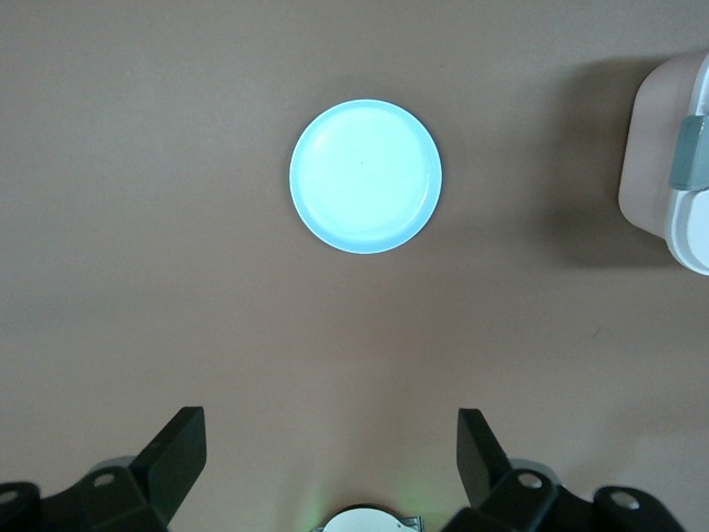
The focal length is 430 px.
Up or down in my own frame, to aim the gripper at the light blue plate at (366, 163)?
Up
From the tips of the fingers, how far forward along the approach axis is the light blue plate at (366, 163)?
38.2 cm
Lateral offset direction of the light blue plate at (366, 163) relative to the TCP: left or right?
Right
